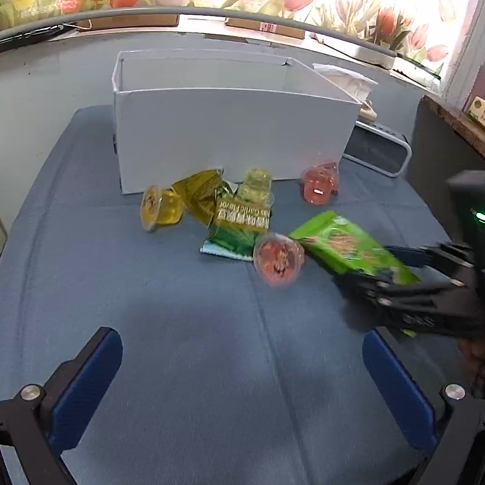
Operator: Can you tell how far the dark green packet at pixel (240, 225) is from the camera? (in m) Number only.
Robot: 0.272
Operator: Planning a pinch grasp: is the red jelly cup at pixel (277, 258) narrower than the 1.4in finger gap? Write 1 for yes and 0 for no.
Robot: 0
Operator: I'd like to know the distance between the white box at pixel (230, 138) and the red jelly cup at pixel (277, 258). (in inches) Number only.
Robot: 5.5
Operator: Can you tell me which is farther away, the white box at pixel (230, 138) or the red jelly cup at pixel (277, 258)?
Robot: white box
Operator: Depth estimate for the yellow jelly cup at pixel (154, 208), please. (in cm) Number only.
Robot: 26.2
